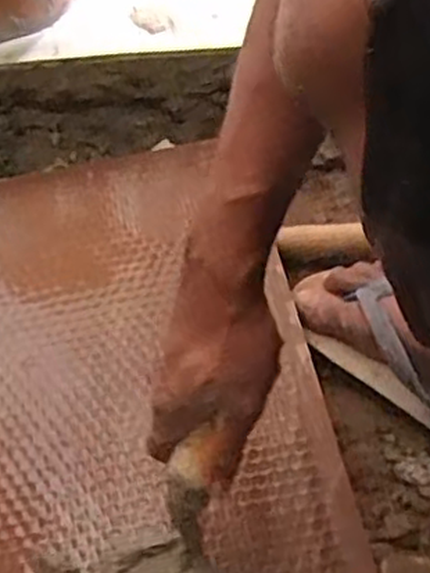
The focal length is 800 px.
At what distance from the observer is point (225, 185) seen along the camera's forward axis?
44.2cm

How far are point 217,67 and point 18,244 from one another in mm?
254

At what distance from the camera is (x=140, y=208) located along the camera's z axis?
0.722 m

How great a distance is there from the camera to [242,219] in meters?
0.435

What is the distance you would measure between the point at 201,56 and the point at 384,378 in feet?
1.108

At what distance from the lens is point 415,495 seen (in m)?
0.624

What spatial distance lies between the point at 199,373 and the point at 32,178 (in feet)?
1.257

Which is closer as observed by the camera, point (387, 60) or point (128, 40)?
point (387, 60)

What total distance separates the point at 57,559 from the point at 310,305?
0.275m

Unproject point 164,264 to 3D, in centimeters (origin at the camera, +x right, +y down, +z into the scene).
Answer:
(-4.4, -2.0, 68.4)

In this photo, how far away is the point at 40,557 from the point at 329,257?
0.345 metres

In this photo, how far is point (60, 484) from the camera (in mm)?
594

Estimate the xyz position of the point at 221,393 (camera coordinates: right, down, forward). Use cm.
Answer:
(0.3, 5.6, 44.1)

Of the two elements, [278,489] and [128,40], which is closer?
[278,489]

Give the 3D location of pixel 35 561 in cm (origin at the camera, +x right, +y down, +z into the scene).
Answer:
(-12.3, 18.5, 56.3)

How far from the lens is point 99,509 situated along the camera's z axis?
0.582 meters

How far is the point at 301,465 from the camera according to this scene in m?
0.592

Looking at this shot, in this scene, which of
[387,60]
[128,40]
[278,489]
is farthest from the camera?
[128,40]

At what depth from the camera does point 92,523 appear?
22.69 inches

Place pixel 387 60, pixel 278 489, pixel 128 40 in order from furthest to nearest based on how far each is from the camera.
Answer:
pixel 128 40 → pixel 278 489 → pixel 387 60

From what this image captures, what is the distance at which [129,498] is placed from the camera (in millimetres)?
585

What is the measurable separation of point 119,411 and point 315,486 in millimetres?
152
